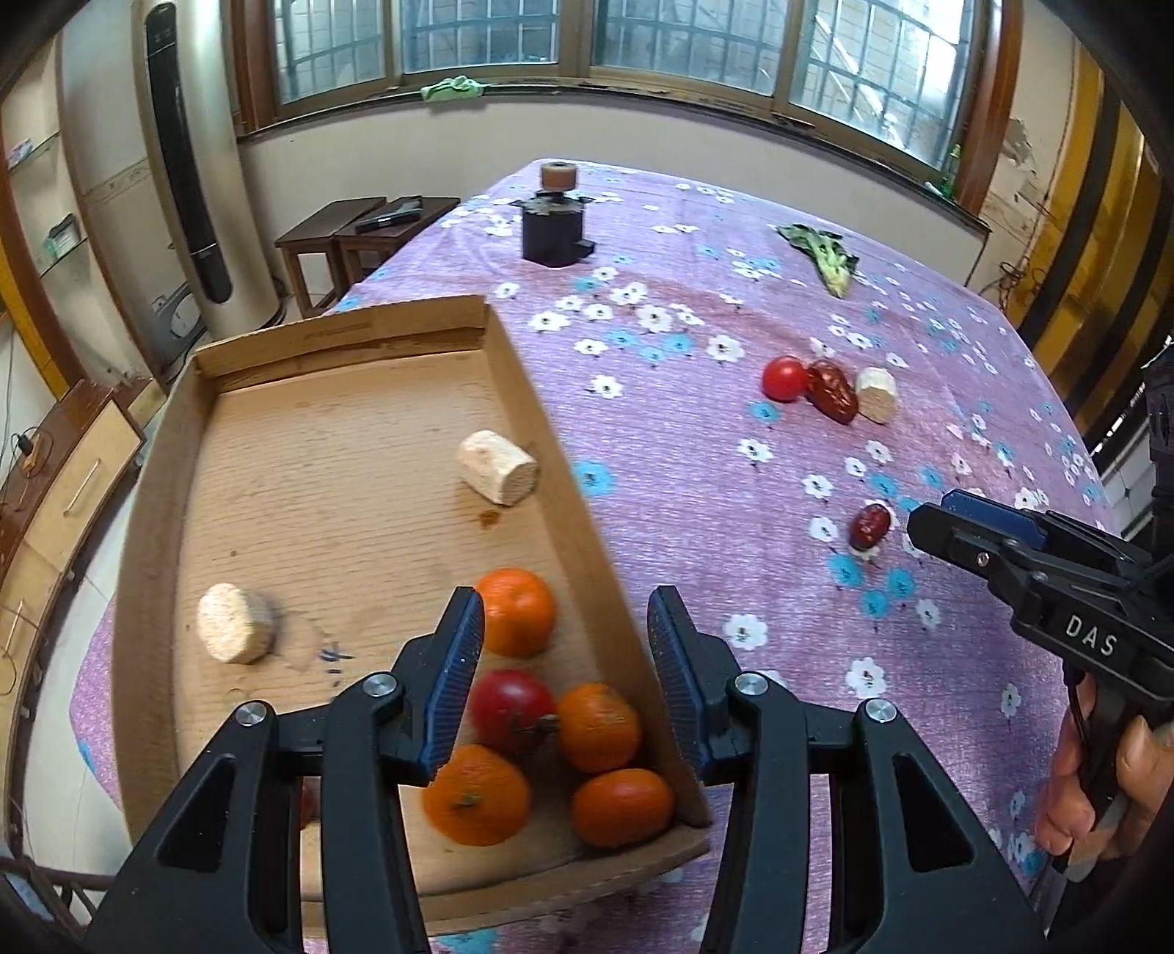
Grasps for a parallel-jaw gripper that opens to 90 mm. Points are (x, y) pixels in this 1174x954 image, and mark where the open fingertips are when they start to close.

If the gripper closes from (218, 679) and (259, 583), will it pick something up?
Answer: Yes

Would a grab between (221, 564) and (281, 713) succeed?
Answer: Yes

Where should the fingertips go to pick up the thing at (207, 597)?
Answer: [[214, 684], [276, 582]]

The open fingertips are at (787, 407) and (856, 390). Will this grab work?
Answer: No

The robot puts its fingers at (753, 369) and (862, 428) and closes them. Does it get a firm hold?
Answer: Yes

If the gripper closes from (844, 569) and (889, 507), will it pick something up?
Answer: Yes

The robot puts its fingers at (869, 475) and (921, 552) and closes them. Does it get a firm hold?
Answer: No

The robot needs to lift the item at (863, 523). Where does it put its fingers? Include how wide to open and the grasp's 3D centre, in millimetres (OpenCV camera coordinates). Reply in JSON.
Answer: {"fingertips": [[842, 504], [887, 558]], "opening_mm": 42, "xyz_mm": [170, 28, 215]}

